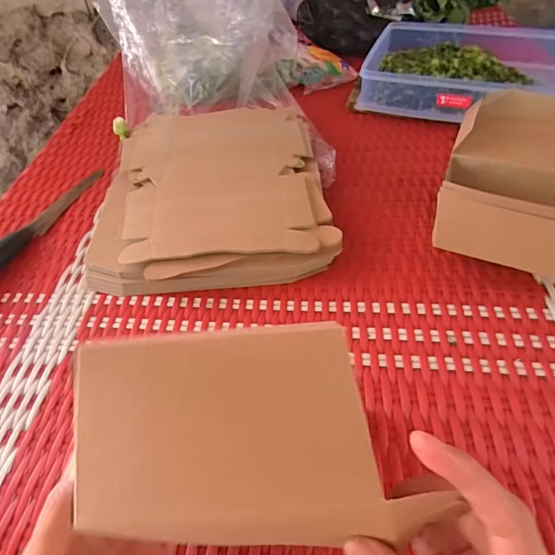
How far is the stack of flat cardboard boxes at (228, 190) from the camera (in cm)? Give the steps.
Opposite edges: (87, 247), (341, 247)
Physical size ≈ 31.4 cm
Size in pixels = 341 − 87 = 254 px
Focal length ≈ 420 px
Distance = focal length × physical size / size in pixels = 420 × 31.4 / 254 = 51.9 cm
